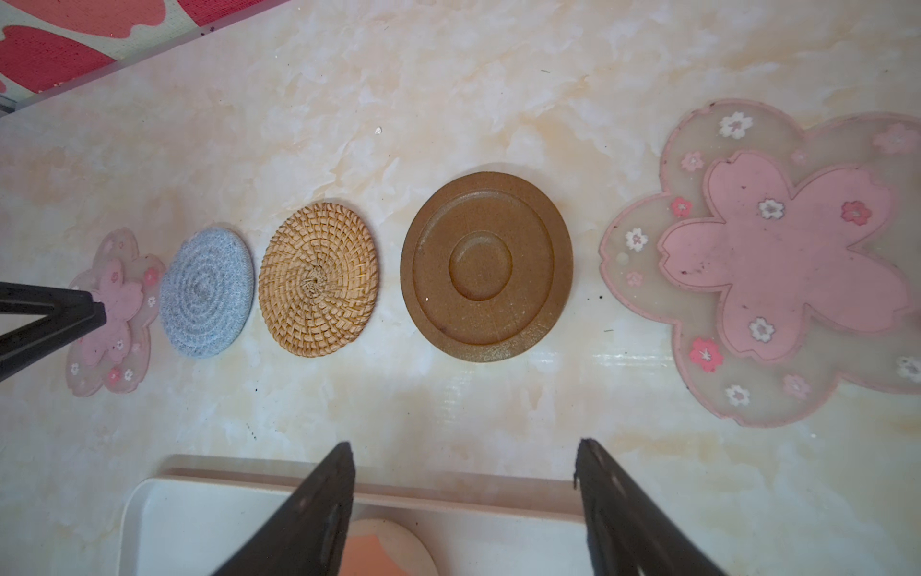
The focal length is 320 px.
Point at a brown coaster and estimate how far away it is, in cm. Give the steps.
Location: (487, 246)
Endpoints: (486, 172), (486, 361)
Span in pixels = 361 - 172 = 189 px
Real span ≈ 10.8 cm
Distance = focal length × real span / span in pixels = 320 × 10.8 / 189 = 18.3 cm
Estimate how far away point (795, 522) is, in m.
0.145
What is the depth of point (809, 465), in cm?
14.6
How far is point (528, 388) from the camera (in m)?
0.188
